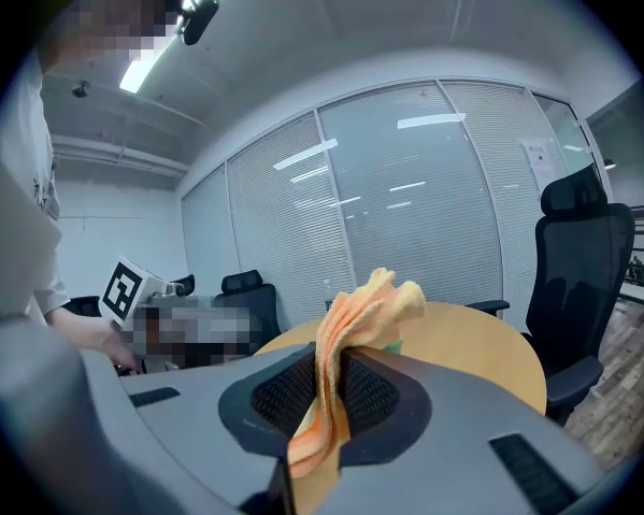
farther from viewpoint pixel column 256, row 238 vs pixel column 374, row 127: Pixel column 256, row 238
pixel column 300, row 235 camera range: 128 cm
estimated 3D distance, pixel column 274, row 214 to pixel column 258, row 187: 34 cm
pixel column 420, row 140 z-depth: 93 cm
pixel column 300, row 235 / pixel column 256, row 238 distance: 46 cm
Distance (pixel column 374, row 127, pixel column 420, row 140): 36 cm
